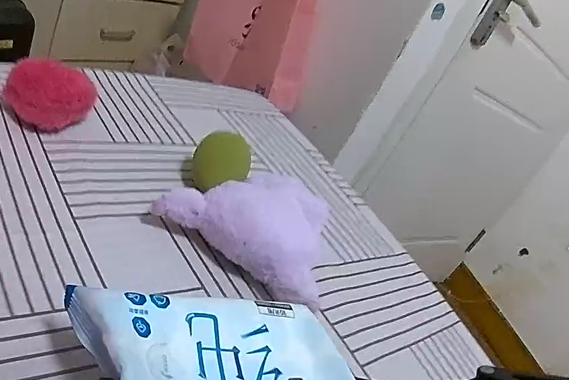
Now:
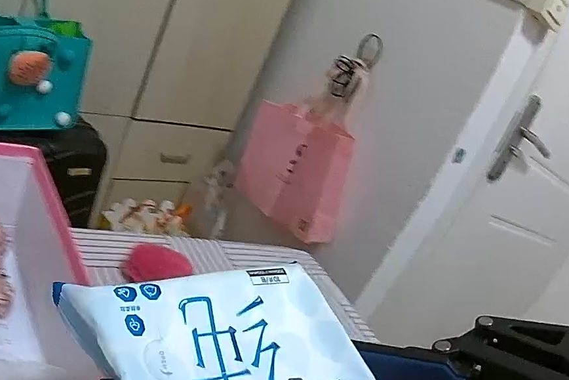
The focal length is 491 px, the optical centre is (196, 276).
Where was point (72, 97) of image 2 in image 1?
out of view
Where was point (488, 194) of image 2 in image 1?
[471, 61]
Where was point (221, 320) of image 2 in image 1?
moved
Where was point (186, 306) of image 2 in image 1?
moved
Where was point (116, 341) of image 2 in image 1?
moved
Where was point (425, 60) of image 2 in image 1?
out of view
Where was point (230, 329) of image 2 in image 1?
moved
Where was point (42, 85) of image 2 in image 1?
out of view
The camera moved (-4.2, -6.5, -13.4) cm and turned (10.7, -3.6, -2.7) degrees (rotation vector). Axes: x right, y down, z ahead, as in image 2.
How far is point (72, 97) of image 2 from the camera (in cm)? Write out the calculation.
In image 1: out of view, so can't triangulate
Depth by eye ≈ 90.9 cm
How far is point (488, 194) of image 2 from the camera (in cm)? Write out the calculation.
In image 1: (471, 61)
Lens distortion: too large to triangulate
Depth by eye ≈ 97.9 cm
